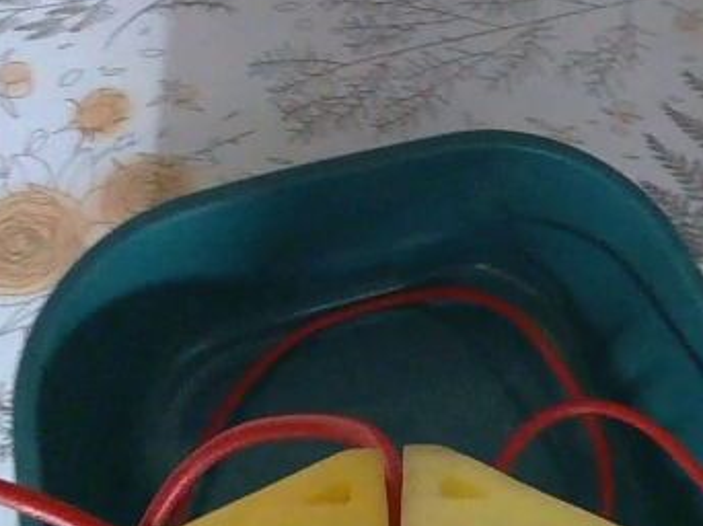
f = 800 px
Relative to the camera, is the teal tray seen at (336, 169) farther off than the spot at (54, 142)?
No

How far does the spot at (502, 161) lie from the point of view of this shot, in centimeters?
21.3 cm

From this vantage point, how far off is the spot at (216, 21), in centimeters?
30.9 cm

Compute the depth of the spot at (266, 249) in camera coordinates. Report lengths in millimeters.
223 mm

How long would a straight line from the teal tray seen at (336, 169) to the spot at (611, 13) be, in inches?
6.9 in

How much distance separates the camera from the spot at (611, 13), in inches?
12.5 in

